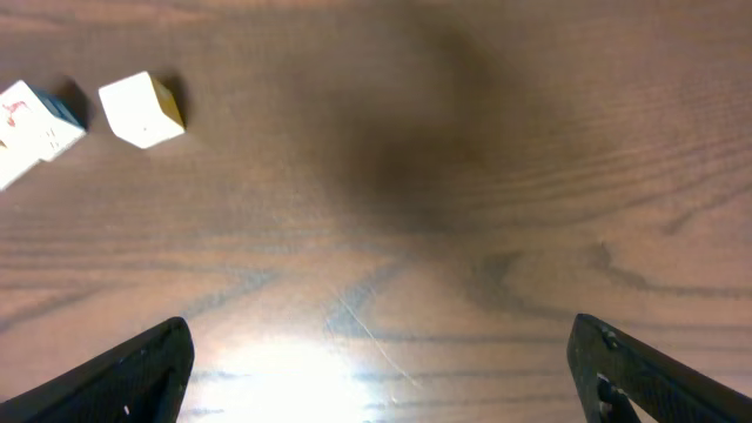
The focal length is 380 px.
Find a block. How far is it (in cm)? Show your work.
Position in the image: (139, 105)
Edges: (129, 78), (154, 144)
Size in the image = sqrt((154 - 129)^2 + (144 - 78)^2) = 71 px
Real size: about 4.2 cm
Distance from the camera = focal length * real size / size in the image = 380 * 4.2 / 71 = 22.5 cm
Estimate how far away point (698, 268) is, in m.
0.249
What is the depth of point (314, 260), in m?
0.244
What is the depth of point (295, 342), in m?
0.238
